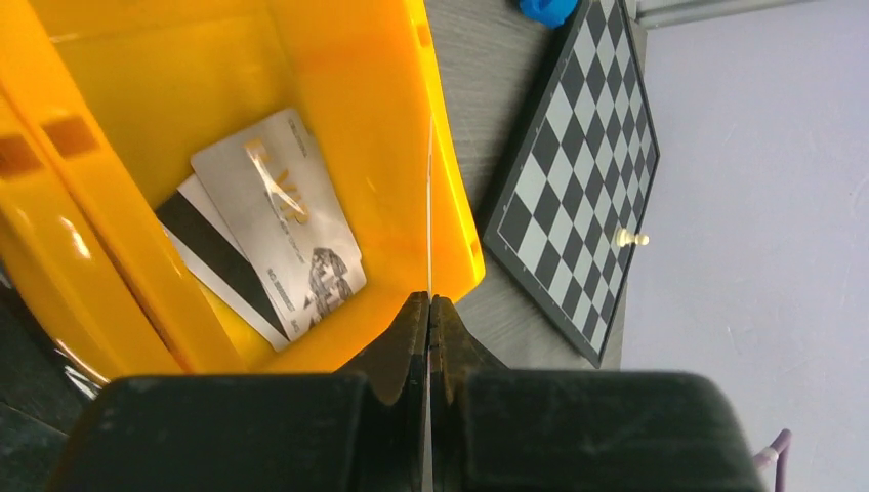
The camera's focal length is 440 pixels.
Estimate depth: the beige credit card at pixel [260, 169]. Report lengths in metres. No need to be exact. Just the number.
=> 0.19
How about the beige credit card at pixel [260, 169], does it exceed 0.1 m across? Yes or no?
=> No.
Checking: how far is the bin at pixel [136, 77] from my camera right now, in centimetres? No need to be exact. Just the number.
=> 15
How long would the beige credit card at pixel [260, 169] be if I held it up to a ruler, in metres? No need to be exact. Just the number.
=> 0.10
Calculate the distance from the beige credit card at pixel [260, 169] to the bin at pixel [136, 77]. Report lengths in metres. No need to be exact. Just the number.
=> 0.05
